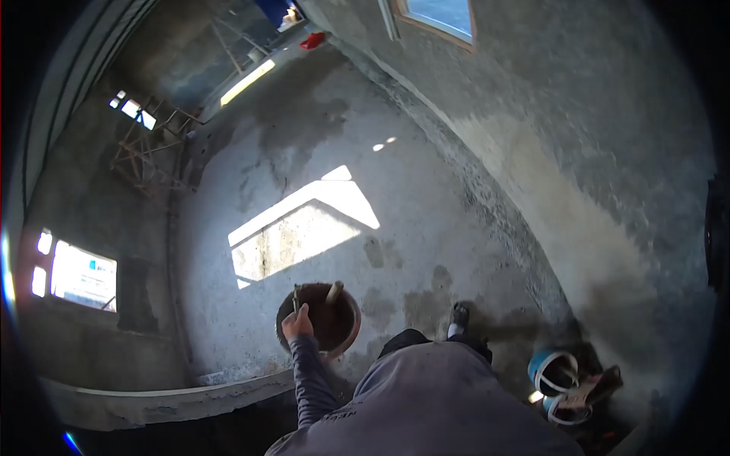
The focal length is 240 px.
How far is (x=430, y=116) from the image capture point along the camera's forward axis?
5.865ft

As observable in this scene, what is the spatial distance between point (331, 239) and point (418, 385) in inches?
63.52

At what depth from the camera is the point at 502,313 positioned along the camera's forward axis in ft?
4.12

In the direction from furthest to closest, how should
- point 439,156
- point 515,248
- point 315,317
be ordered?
point 439,156, point 515,248, point 315,317

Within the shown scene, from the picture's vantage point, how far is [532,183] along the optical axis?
1010mm

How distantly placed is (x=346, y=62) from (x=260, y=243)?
7.596 feet

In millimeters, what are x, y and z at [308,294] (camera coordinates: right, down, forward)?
(-201, 218, 793)

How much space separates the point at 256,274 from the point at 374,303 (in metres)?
1.20

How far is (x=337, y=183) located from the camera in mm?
1999

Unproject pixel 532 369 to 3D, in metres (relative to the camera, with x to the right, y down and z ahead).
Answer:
(1.044, 0.854, 0.994)

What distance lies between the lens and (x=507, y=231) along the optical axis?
1.39 meters

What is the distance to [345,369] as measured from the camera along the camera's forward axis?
1.51 meters

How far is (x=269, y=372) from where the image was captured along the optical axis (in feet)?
5.17

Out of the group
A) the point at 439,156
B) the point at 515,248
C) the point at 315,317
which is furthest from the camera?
the point at 439,156

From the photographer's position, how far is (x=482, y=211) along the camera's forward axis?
1507 millimetres

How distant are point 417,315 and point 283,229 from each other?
138.0cm

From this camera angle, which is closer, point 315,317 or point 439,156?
point 315,317

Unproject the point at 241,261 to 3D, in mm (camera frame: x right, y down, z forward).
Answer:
(-1279, 298, 2170)

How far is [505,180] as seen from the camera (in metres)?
1.29

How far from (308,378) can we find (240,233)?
2152 millimetres

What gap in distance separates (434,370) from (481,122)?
1.33 m

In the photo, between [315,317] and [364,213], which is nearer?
[315,317]
